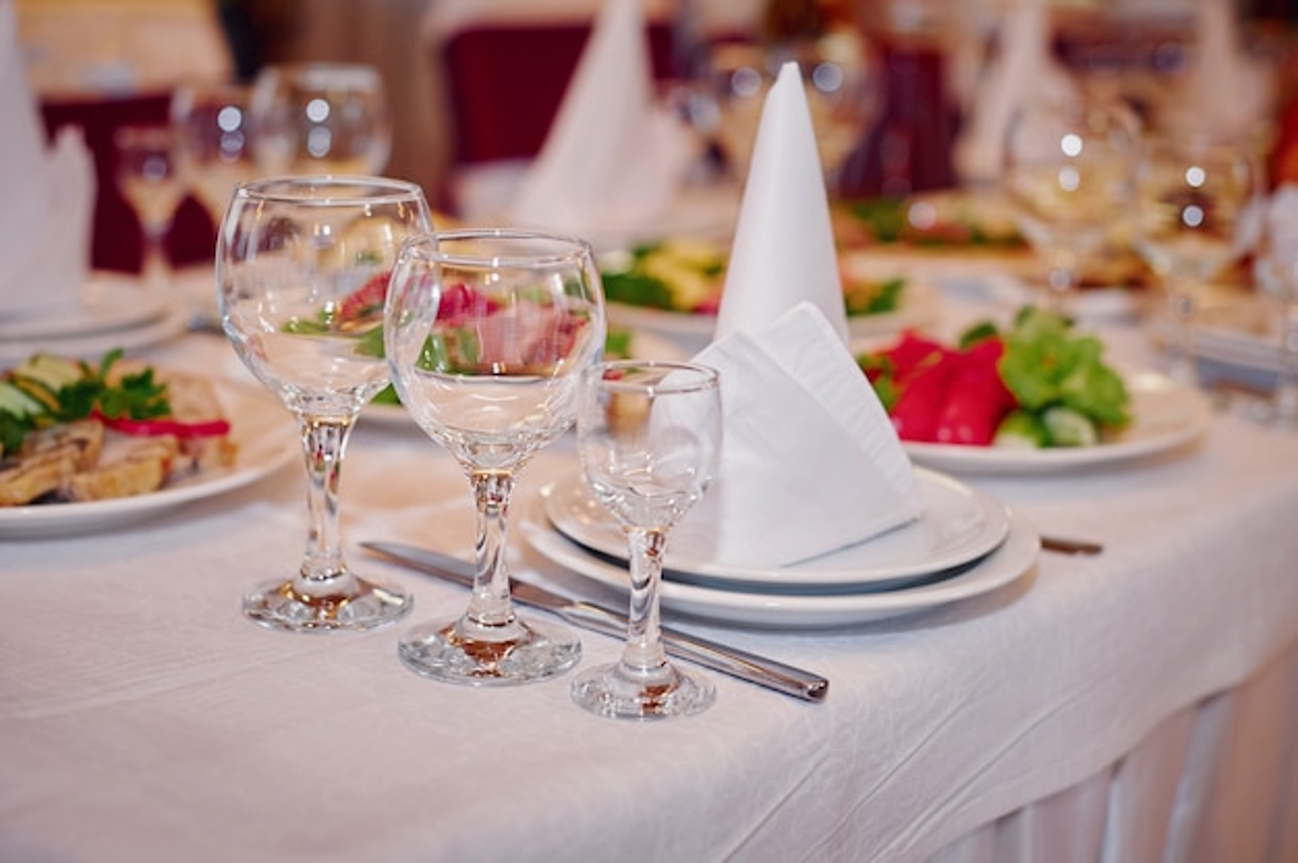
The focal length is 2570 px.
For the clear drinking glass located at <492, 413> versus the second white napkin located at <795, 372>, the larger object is the second white napkin.
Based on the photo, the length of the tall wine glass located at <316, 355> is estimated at 0.177 m.
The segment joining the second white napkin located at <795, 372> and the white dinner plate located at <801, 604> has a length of 0.092 m.
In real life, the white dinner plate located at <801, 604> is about 0.200 m long.
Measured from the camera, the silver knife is 1.020 m away.
